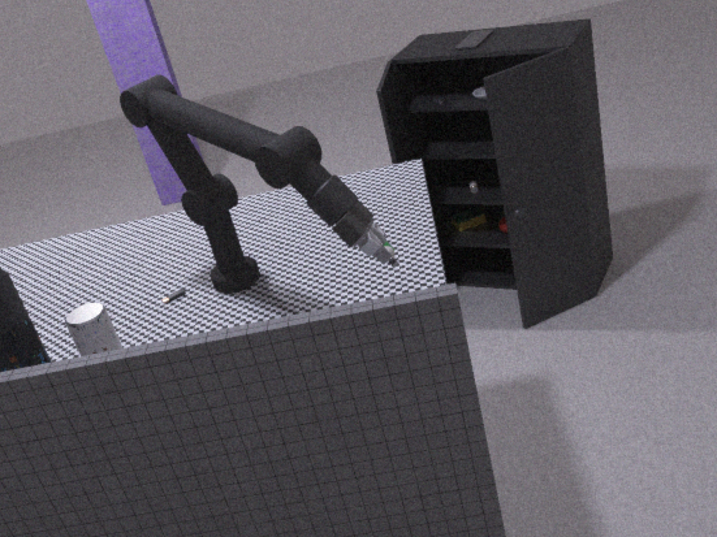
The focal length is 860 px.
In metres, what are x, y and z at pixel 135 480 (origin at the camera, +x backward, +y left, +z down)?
(-0.973, 0.254, 0.241)

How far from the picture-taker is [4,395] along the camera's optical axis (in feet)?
2.99

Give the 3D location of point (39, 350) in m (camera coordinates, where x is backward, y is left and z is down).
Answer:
(-1.477, 0.554, 0.142)

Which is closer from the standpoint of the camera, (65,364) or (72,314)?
(65,364)

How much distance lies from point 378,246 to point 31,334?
24.51 inches

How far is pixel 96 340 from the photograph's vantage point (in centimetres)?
150.6

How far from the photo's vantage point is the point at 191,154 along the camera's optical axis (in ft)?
5.24

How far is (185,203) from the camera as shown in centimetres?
162.3

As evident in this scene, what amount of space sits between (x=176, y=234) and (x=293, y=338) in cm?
118.1

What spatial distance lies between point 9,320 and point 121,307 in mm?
338

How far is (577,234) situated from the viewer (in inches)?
107.24

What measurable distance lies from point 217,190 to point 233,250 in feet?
0.42

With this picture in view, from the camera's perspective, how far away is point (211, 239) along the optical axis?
165.4 cm

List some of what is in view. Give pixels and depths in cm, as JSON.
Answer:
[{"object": "can", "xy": [93, 329], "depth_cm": 149.6}]

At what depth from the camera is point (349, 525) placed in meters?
1.01

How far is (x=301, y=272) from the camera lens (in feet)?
5.58
